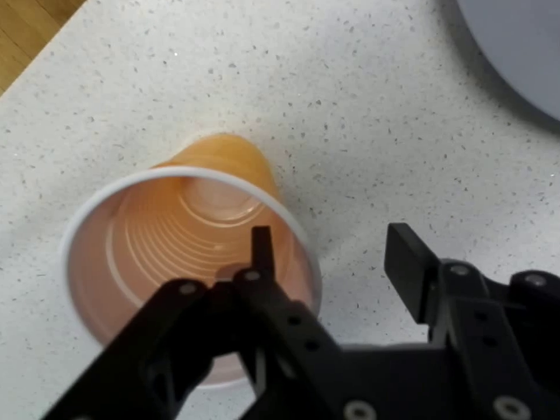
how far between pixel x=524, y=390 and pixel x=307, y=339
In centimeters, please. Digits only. 3.9
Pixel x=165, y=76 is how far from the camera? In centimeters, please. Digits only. 23.1
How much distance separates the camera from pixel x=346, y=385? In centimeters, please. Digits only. 7.6
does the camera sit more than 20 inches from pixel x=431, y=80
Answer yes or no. No
